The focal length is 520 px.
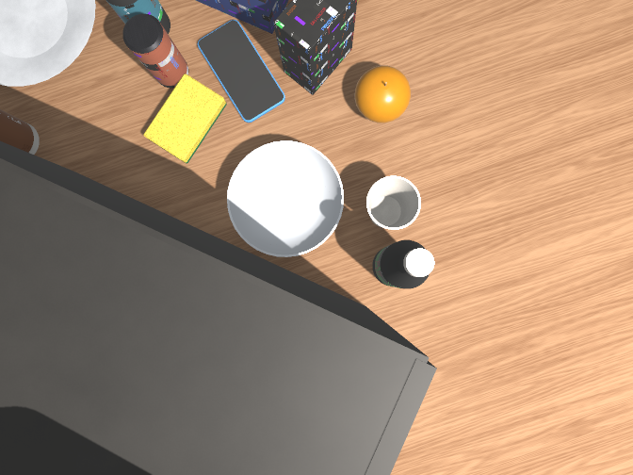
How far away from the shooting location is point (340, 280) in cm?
77.7

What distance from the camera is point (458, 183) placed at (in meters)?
0.784

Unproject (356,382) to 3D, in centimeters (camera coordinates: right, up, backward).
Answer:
(2.3, -8.1, -29.4)

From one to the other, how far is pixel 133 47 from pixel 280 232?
317mm

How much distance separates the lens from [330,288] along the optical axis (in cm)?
77.6

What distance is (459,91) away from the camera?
794 mm

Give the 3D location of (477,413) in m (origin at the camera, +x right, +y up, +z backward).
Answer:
(0.233, -0.255, -0.759)

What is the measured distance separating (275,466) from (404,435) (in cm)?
7.4

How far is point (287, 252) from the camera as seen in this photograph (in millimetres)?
740

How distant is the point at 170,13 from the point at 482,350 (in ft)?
2.287

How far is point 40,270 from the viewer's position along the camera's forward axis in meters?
0.303

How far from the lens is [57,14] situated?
0.811 meters

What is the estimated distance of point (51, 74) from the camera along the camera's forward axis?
79.1cm

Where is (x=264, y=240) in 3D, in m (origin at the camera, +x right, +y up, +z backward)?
(-0.076, -0.005, -0.756)

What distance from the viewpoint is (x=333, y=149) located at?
31.15 inches

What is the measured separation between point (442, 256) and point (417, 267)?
244 millimetres
